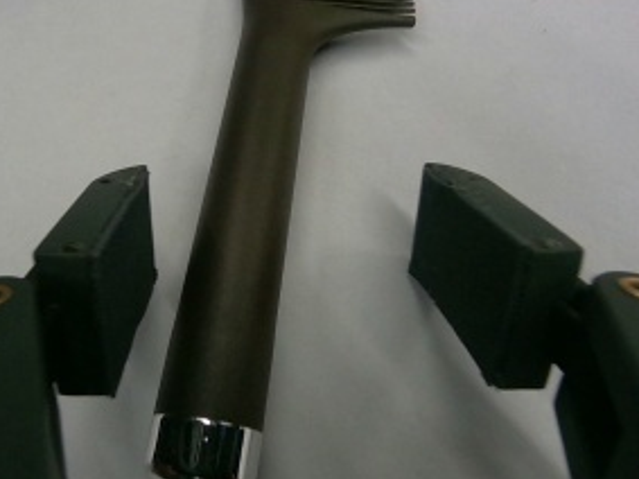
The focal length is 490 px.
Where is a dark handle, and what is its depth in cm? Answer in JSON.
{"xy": [215, 378], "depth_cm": 7.9}
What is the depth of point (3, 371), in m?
0.05
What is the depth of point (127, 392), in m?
0.10
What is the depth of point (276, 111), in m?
0.11
